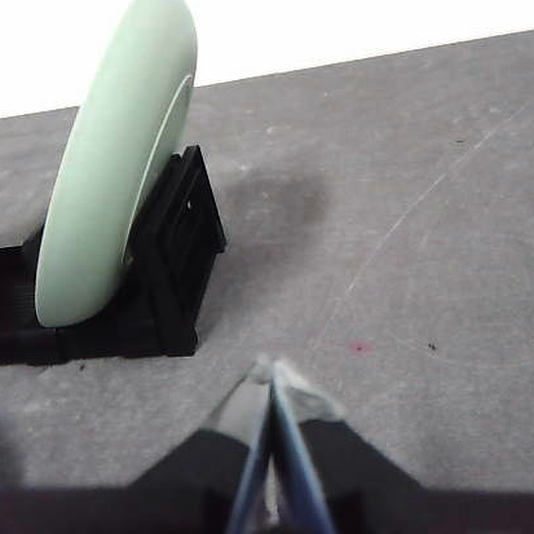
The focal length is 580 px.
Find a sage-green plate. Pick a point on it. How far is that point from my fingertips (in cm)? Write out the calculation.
Where the fingertips would meet: pixel (272, 375), depth ~ 13.4 cm
Sage-green plate: pixel (126, 135), depth ~ 24.6 cm
Ahead = object depth - fingertip depth = 24.6 - 13.4 = 11.2 cm
Right of the fingertips ~ -6.2 cm
Down from the fingertips ~ -8.0 cm
Distance = sqrt(ahead**2 + right**2 + down**2) = sqrt(11.2**2 + (-6.2)**2 + (-8.0)**2) = 15.1 cm
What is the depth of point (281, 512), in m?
0.112
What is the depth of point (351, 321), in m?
0.327
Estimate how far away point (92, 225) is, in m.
0.250
